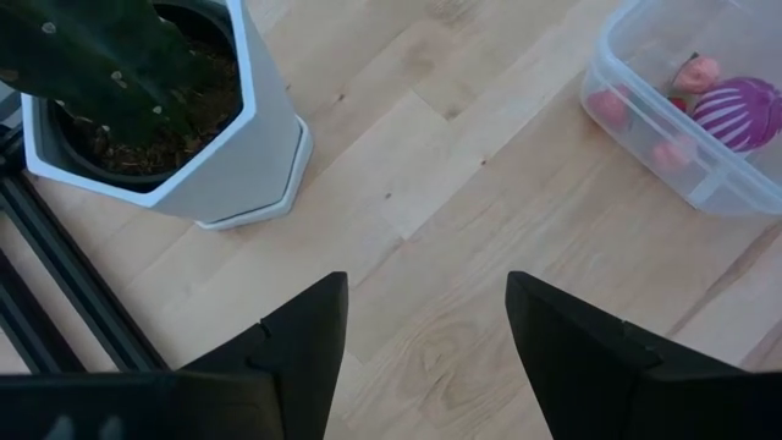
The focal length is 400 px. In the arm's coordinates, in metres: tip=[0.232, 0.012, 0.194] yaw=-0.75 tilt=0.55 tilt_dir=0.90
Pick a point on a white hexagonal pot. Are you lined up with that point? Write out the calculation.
White hexagonal pot: pixel (232, 190)
Where the gripper would land: (421, 298)
Error right in the image ≈ -0.121 m
Error up in the image ≈ 0.069 m
Image right, in the arm's axes = (cos(yaw), sin(yaw)) = (cos(-0.75), sin(-0.75)) = (0.732, -0.682)
Image up, in the arm's axes = (-sin(yaw), cos(yaw)) = (0.682, 0.732)
Move = error right × image right + error up × image up = -0.121 × (0.732, -0.682) + 0.069 × (0.682, 0.732) = (-0.042, 0.133) m
New position = tip + move = (0.232, 0.012) + (-0.042, 0.133) = (0.190, 0.145) m
Length of the move = √((-0.042)² + 0.133²) = 0.139 m
Lined up (within 0.02 m)? 0.139 ≥ 0.02, so no
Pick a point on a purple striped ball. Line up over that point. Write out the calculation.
Purple striped ball: pixel (737, 110)
Where the gripper would land: (421, 298)
Error right in the image ≈ 0.228 m
Error up in the image ≈ 0.129 m
Image right, in the arm's axes = (cos(yaw), sin(yaw)) = (cos(-0.75), sin(-0.75)) = (0.732, -0.682)
Image up, in the arm's axes = (-sin(yaw), cos(yaw)) = (0.682, 0.732)
Move = error right × image right + error up × image up = 0.228 × (0.732, -0.682) + 0.129 × (0.682, 0.732) = (0.255, -0.061) m
New position = tip + move = (0.232, 0.012) + (0.255, -0.061) = (0.487, -0.049) m
Length of the move = √(0.255² + (-0.061)²) = 0.262 m
Lined up to begin with (within 0.02 m)? 0.262 ≥ 0.02, so no
